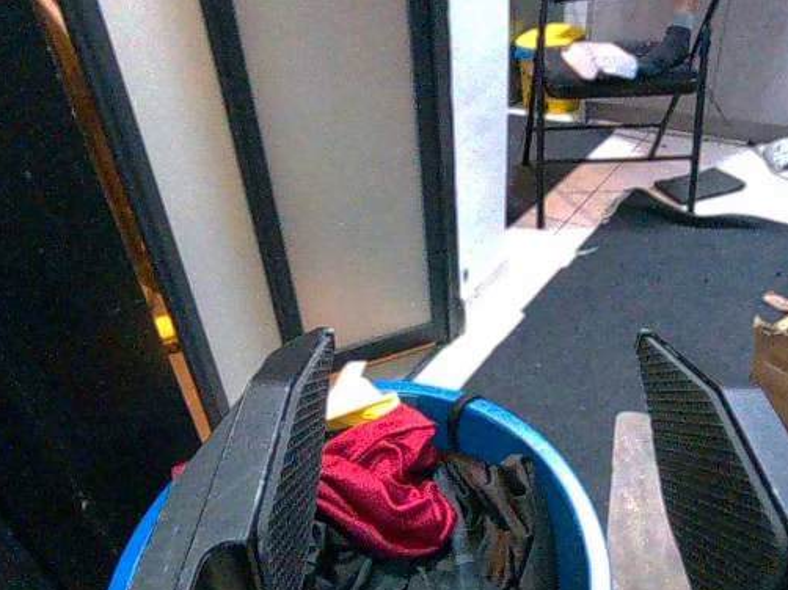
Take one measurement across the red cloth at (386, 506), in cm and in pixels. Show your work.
Real span ~ 9.3 cm
Opposite edges: (365, 422), (399, 558)
Span in the image = sqrt((399 - 365)**2 + (558 - 422)**2) = 140 px
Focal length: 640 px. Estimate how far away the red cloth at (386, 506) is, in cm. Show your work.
Distance = focal length * real span / span in the image = 640 * 9.3 / 140 = 42.5 cm
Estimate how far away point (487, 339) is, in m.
1.326
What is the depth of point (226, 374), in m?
1.020
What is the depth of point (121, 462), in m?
0.469
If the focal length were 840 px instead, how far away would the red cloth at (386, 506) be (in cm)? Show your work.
Distance = focal length * real span / span in the image = 840 * 9.3 / 140 = 55.8 cm
